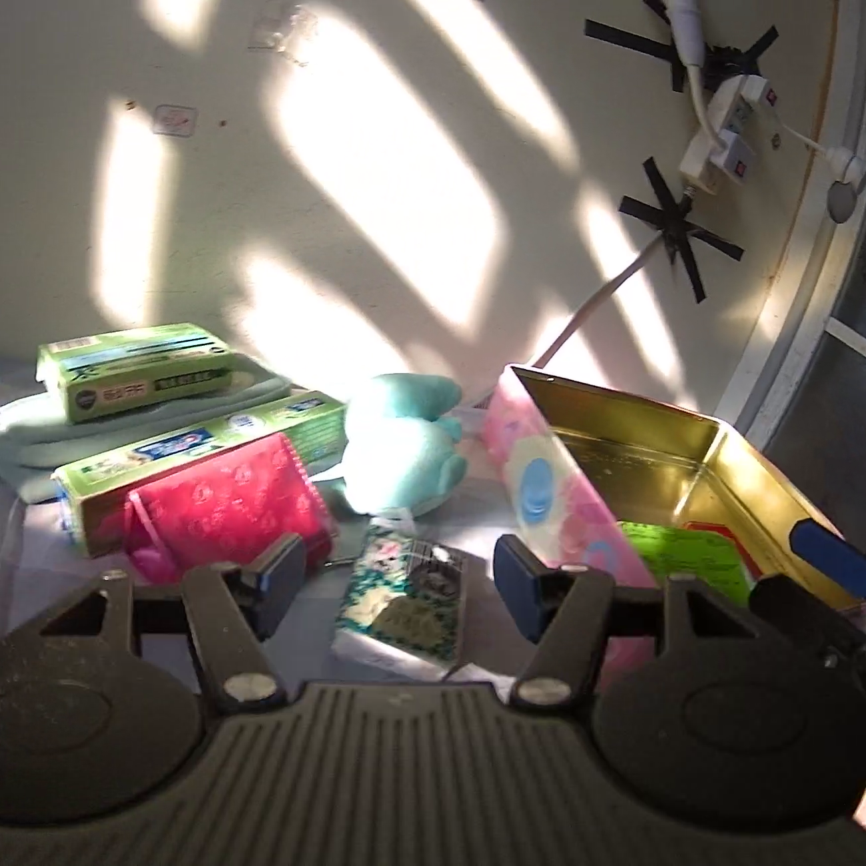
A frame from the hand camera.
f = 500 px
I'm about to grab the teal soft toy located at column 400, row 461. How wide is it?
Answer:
6.8 centimeters
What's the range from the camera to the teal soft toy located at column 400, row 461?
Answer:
28.1 centimeters
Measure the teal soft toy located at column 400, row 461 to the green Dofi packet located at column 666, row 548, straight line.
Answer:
18.7 centimeters
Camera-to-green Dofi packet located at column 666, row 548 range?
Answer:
28.8 centimeters
